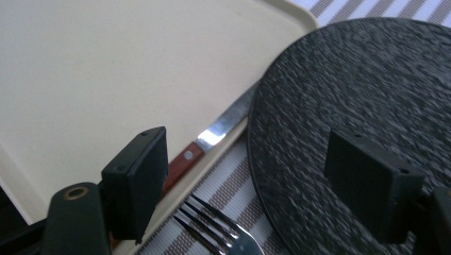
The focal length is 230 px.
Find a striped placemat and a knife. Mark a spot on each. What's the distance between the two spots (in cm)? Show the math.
Striped placemat: pixel (224, 188), depth: about 16.3 cm
Knife: pixel (211, 137), depth: about 17.4 cm
Gap in the image plane: about 3.7 cm
Depth gap = 17.4 - 16.3 = 1.1 cm
Total distance = sqrt(gap in the image plane^2 + depth gap^2) = sqrt(3.7^2 + 1.1^2) = 3.9 cm
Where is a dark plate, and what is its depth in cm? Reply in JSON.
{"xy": [358, 79], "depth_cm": 17.5}
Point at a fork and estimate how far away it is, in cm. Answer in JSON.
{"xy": [237, 243], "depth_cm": 14.8}
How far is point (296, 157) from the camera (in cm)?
15.3
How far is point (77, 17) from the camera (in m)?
0.239
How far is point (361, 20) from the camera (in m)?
0.185
